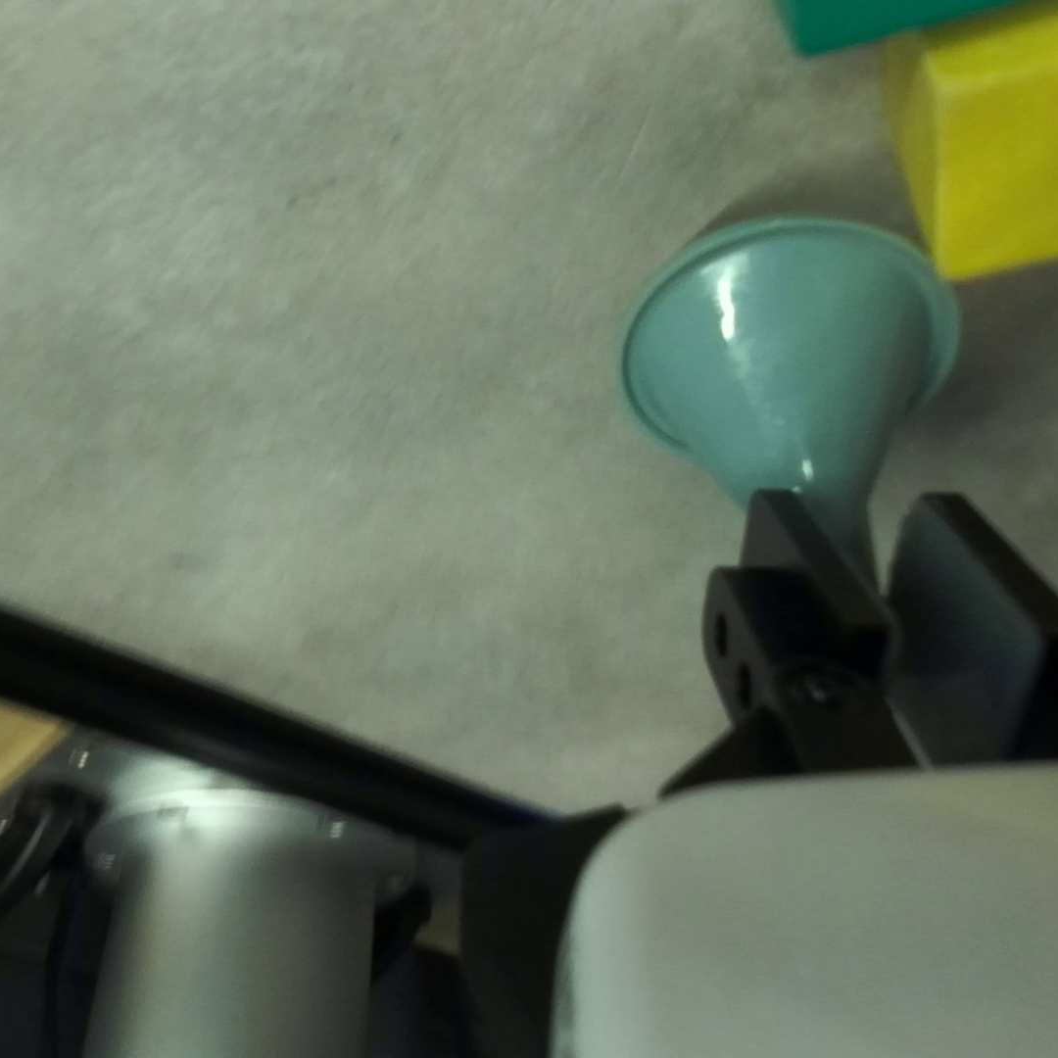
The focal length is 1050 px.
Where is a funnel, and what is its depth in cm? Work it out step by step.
Pixel: (794, 324)
Edges: (734, 497), (835, 221)
Apparent size = √((835 - 734)² + (497 - 221)²) = 294 px
Real size ≈ 4.5 cm
Depth = focal length × real size / apparent size = 1050 × 4.5 / 294 = 16.1 cm
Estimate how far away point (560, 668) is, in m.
0.310
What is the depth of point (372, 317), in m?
0.207
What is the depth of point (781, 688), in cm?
11.5
